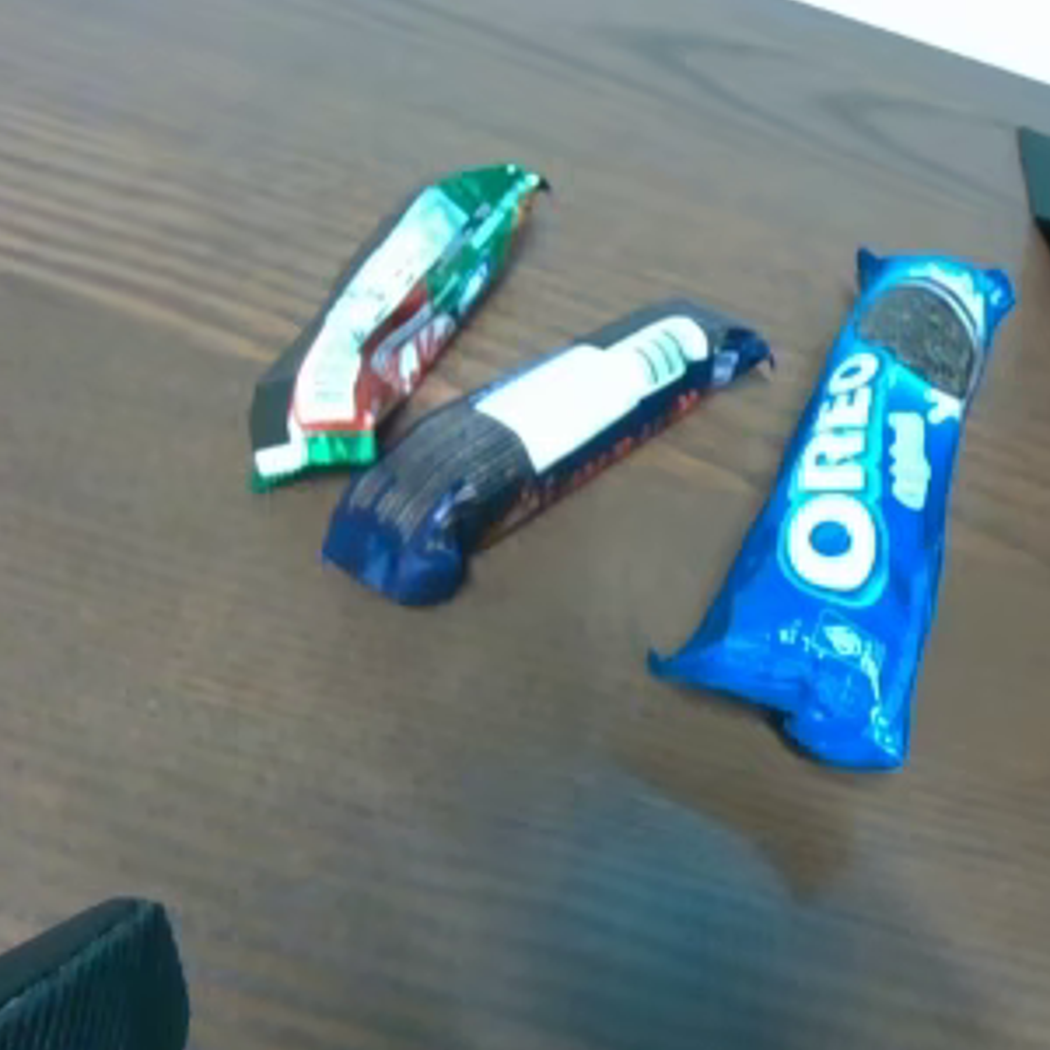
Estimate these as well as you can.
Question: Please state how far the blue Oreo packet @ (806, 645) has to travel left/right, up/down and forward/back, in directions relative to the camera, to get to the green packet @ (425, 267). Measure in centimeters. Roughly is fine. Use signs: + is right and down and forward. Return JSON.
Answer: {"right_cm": -10, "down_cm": -10, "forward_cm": 5}

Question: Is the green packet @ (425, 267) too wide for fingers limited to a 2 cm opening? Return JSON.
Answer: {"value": true}

